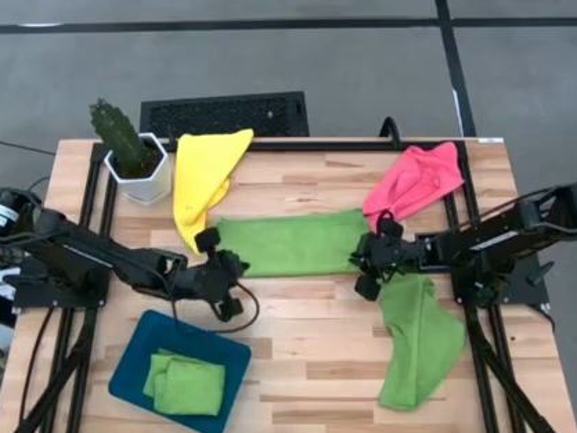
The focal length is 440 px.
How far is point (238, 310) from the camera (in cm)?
86.9
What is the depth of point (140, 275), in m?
0.76
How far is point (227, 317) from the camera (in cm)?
88.0
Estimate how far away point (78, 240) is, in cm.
69.9
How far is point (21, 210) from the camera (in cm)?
70.0
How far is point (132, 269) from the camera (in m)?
0.75
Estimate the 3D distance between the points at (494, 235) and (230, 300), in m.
0.50
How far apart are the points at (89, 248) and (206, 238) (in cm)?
24.8
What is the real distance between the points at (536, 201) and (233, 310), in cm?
57.0
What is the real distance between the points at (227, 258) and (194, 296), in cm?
10.6
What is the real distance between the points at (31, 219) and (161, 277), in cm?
23.6
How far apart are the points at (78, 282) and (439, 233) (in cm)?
73.3
